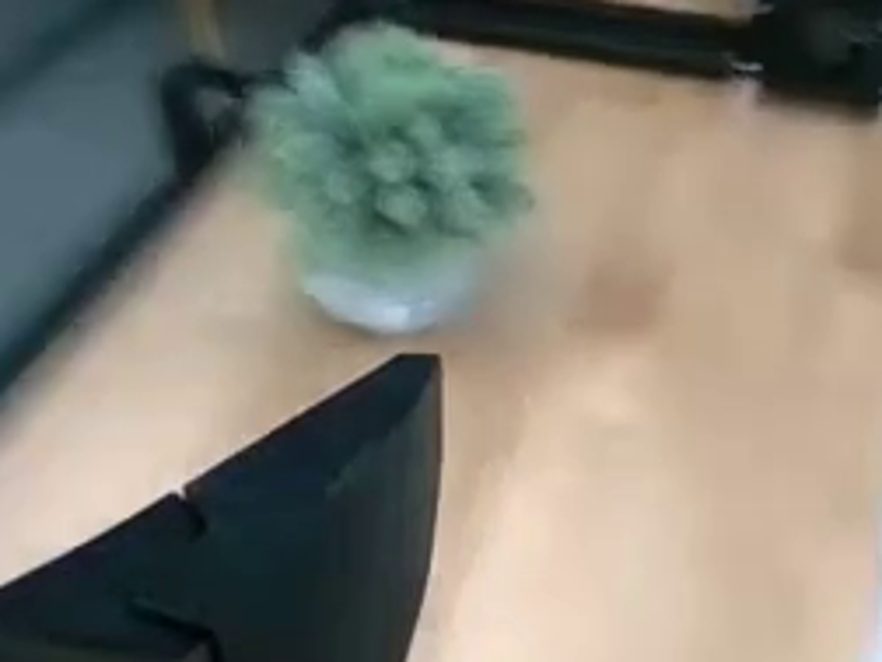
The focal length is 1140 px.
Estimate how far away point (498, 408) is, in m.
0.580
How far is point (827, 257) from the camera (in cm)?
69.8
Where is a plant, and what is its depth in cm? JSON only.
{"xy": [390, 138], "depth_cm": 55.4}
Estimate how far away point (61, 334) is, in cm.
59.2
